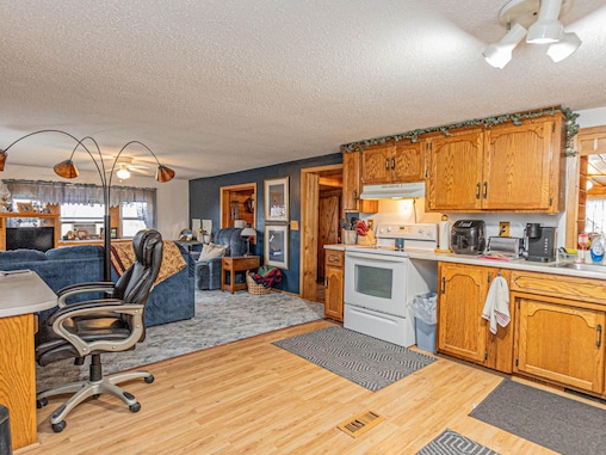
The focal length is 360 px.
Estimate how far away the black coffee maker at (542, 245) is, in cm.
298.4
